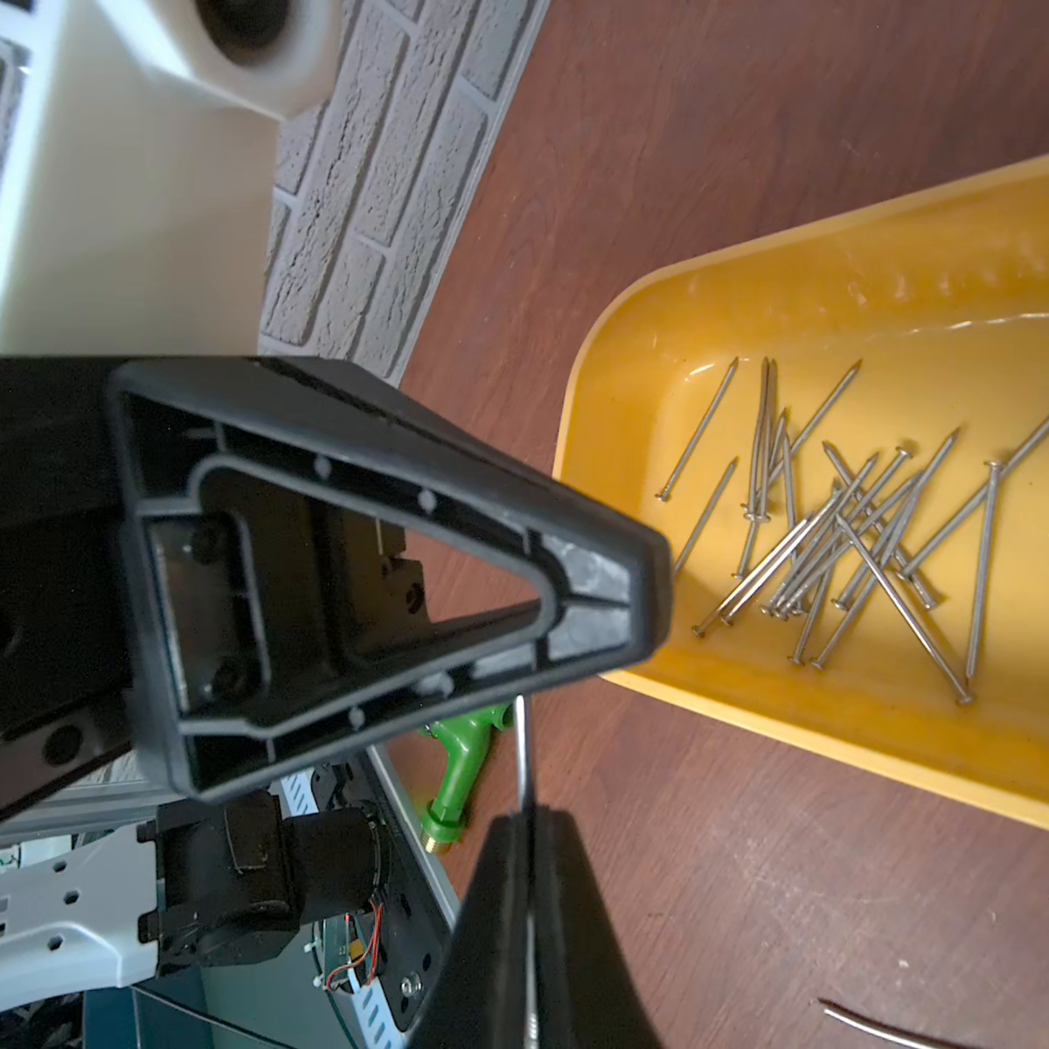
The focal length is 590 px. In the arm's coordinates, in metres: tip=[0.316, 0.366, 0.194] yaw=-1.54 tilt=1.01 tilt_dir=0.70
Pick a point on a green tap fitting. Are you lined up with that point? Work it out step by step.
Green tap fitting: at (438, 821)
Going straight down, the gripper lands at: (880, 758)
Gap right in the picture ≈ -0.243 m
Gap up in the picture ≈ -0.053 m
Picture right, in the arm's axes = (cos(yaw), sin(yaw)) = (cos(-1.54), sin(-1.54)) = (0.031, -1.000)
Picture up, in the arm's axes = (-sin(yaw), cos(yaw)) = (1.000, 0.031)
Move = gap right · picture right + gap up · picture up = -0.243 · (0.031, -1.000) + (-0.053) · (1.000, 0.031) = (-0.061, 0.241) m
Target = tip + move = (0.316, 0.366) + (-0.061, 0.241) = (0.255, 0.607) m
Length of the move = √((-0.061)² + 0.241²) = 0.249 m
Lined up (within 0.02 m)? 0.249 ≥ 0.02, so no
